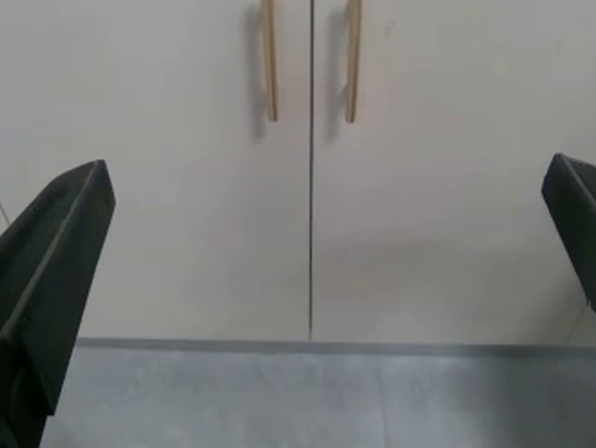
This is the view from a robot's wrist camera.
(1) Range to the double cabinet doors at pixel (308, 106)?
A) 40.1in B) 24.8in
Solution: B
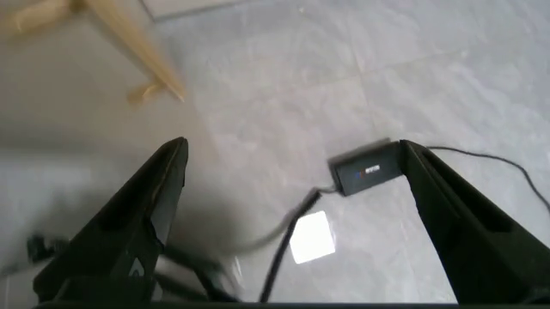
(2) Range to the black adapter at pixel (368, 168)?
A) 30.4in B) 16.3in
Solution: A
